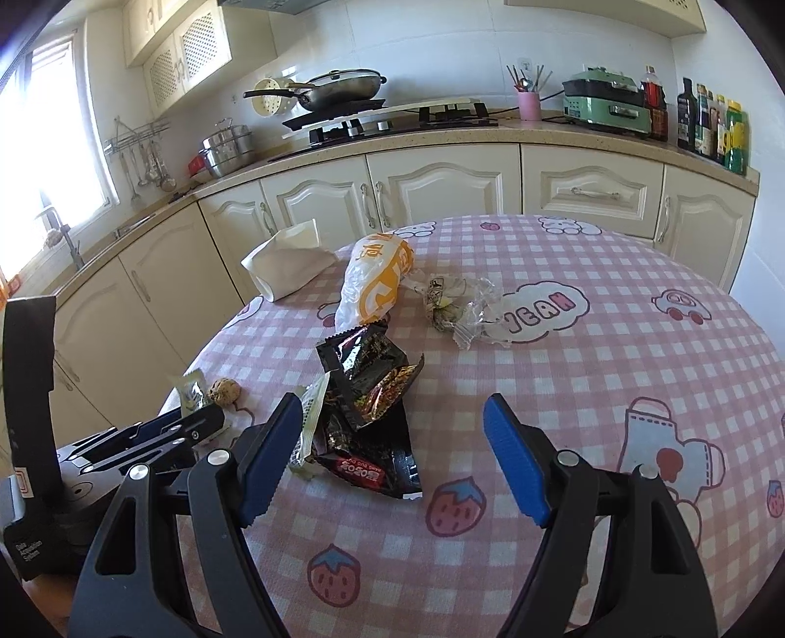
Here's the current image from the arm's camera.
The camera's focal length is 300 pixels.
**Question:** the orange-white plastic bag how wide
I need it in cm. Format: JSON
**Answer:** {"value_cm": 4.0}

